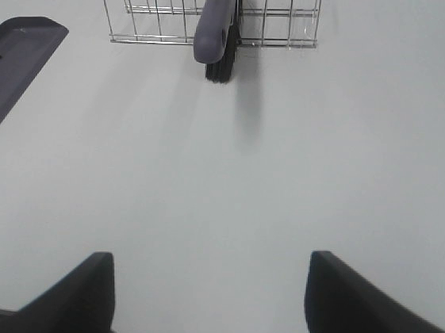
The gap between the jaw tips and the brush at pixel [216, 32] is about 11.4 inches.
